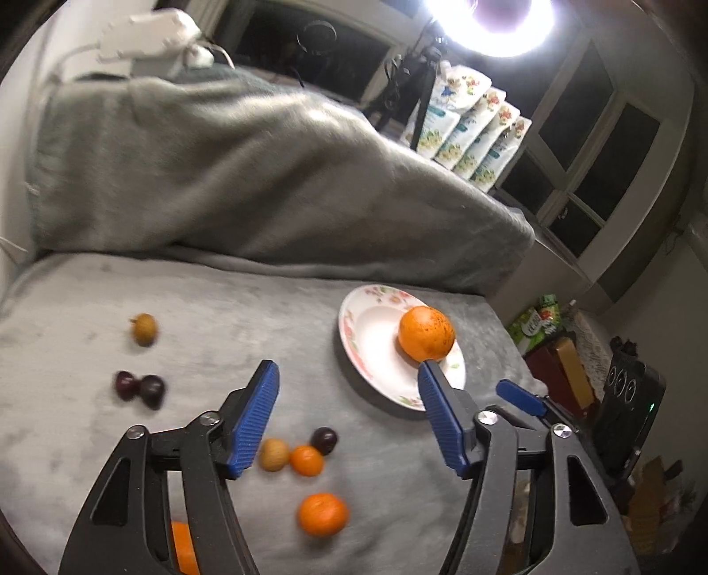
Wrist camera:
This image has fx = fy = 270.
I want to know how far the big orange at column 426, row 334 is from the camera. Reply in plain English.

I'd estimate 30 centimeters.

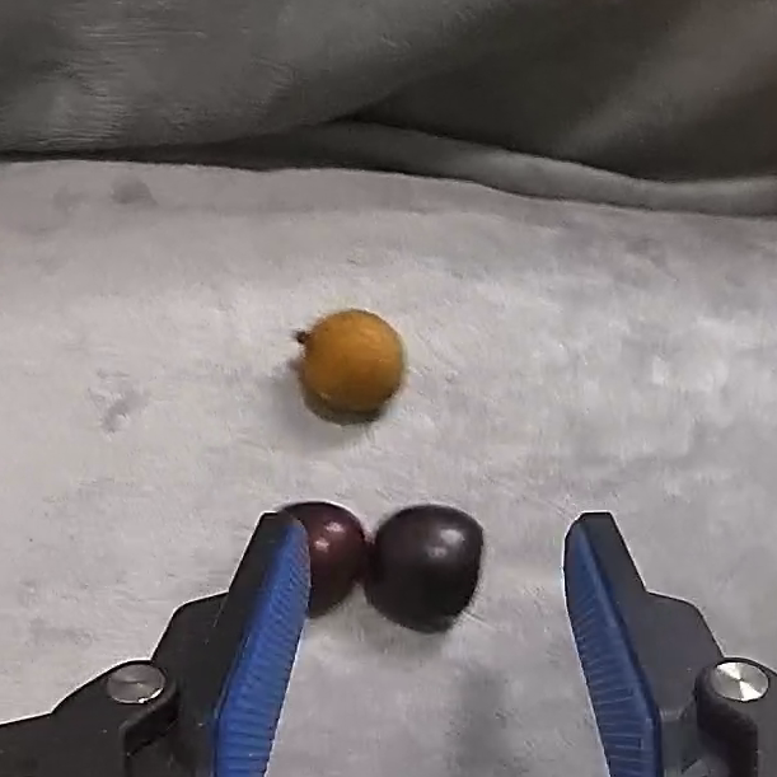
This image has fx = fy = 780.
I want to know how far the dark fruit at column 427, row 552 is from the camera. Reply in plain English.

I'd estimate 16 centimeters.

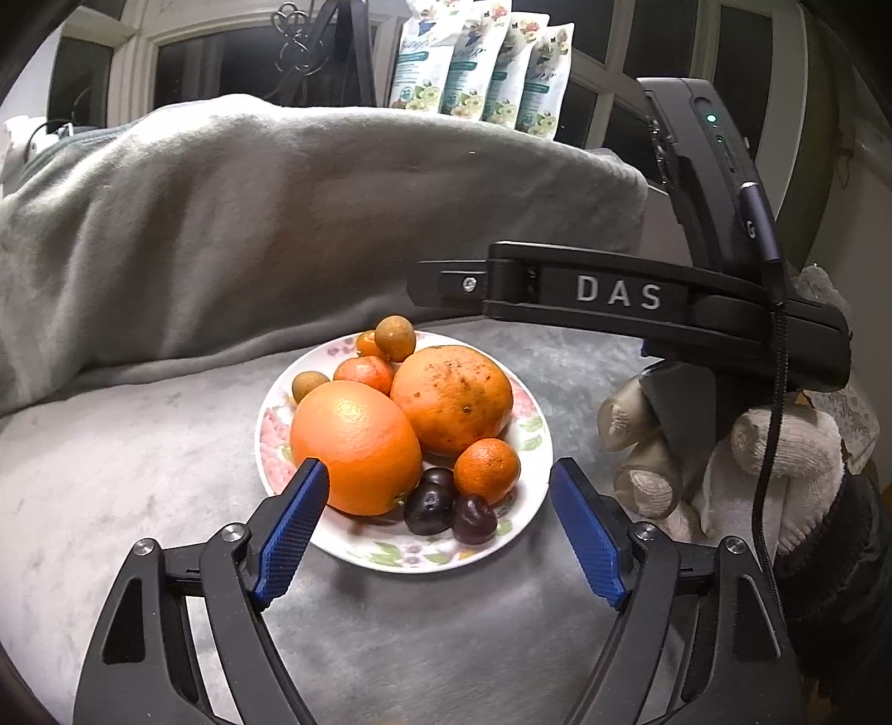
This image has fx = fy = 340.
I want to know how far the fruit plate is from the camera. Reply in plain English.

I'd estimate 15 centimeters.

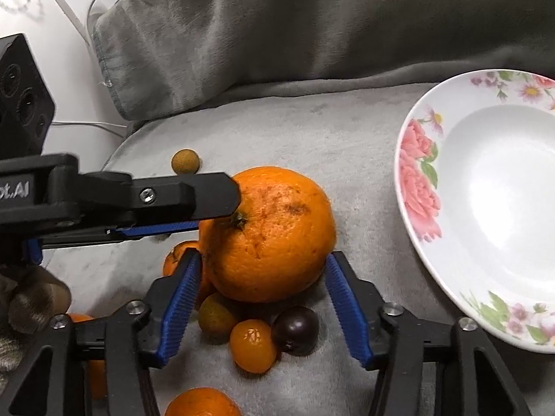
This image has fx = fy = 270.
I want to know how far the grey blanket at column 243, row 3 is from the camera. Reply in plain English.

I'd estimate 20 centimeters.

